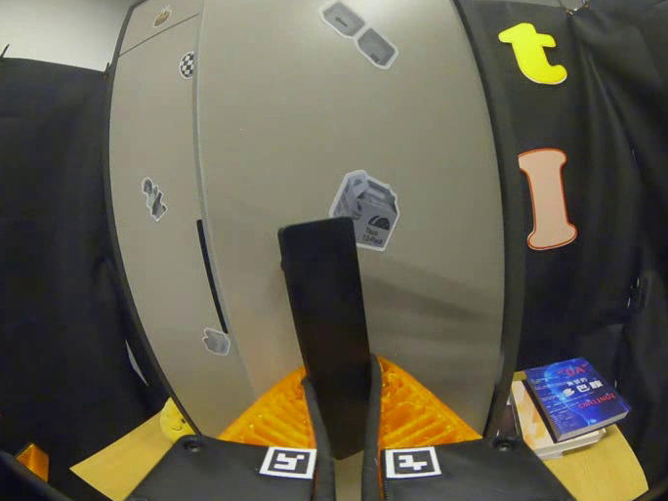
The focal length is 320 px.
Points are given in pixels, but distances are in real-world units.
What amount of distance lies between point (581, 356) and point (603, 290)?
0.28 m

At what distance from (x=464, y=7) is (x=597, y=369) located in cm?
119.7

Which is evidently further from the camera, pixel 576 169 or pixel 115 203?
pixel 576 169

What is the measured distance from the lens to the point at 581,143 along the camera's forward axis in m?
0.67

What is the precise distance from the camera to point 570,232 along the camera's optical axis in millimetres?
739

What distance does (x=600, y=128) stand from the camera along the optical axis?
629 mm

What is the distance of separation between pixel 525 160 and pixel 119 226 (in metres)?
0.96

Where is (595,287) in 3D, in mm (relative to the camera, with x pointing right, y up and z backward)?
(811, -151, -730)

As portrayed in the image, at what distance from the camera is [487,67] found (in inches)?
8.59

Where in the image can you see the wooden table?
(603,477)

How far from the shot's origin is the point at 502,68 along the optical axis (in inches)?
27.31

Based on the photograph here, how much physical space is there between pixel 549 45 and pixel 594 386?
1.12 metres

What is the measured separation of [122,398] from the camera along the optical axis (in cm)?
101.3

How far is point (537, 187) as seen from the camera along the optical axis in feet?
2.44

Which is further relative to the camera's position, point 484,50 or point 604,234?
point 604,234

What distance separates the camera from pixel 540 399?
0.50m

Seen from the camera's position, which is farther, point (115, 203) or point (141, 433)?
point (141, 433)

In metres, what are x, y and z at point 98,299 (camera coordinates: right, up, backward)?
(-0.971, -0.246, -1.015)
